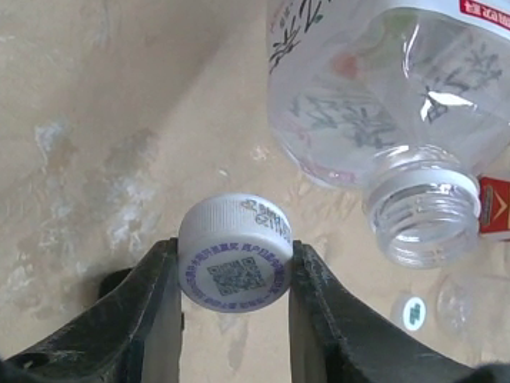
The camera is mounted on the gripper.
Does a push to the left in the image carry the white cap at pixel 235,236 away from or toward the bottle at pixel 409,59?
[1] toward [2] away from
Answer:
[2] away from
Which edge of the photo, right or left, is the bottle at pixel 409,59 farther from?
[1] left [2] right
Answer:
[1] left
